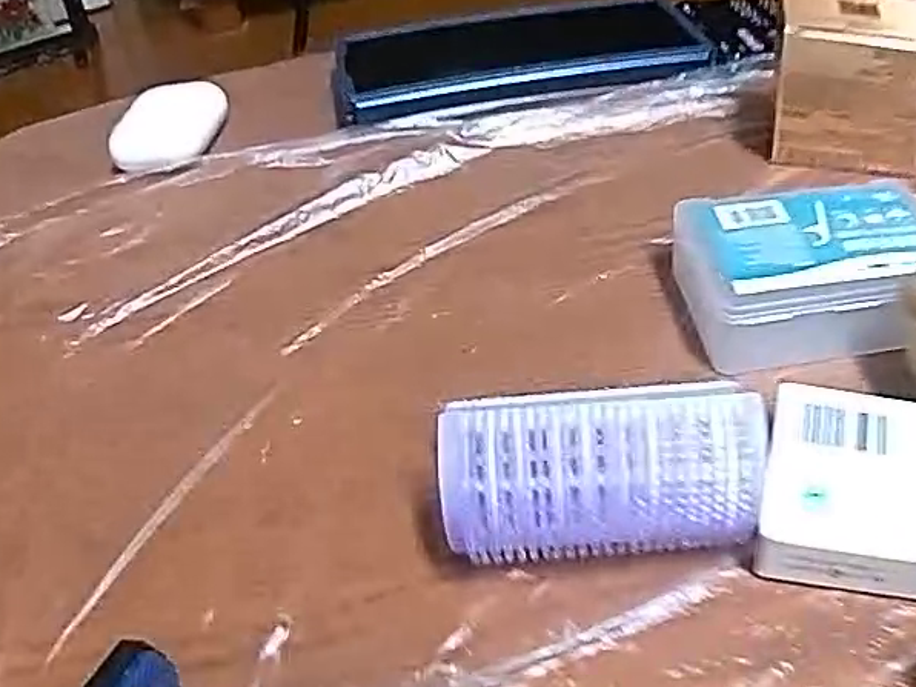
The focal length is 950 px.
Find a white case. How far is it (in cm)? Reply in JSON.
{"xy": [166, 125], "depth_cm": 35.1}
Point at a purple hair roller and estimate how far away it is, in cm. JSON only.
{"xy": [597, 472], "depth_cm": 19.7}
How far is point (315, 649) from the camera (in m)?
0.203
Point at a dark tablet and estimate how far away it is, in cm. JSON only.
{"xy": [520, 69], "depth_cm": 36.2}
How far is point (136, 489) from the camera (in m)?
0.237
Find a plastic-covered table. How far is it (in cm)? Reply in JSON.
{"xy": [206, 349], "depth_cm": 27.5}
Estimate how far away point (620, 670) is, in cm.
19.9
